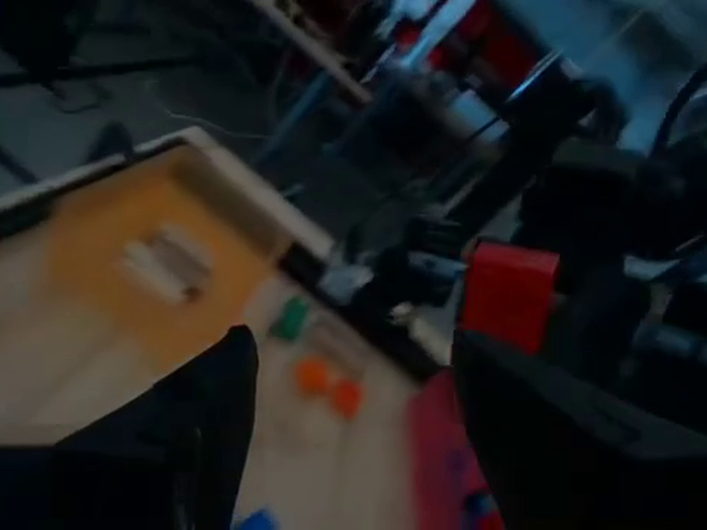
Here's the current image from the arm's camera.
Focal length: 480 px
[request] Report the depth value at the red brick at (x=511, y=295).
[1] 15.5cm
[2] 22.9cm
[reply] [2] 22.9cm
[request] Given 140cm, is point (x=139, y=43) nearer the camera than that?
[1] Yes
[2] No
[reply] [2] No
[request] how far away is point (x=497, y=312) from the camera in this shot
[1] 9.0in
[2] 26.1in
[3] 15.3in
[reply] [1] 9.0in
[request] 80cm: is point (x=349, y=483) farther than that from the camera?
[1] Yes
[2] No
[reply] [2] No
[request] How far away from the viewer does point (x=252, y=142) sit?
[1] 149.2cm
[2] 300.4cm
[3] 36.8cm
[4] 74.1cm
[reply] [2] 300.4cm
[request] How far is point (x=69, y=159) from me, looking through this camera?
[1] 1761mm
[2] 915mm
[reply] [1] 1761mm
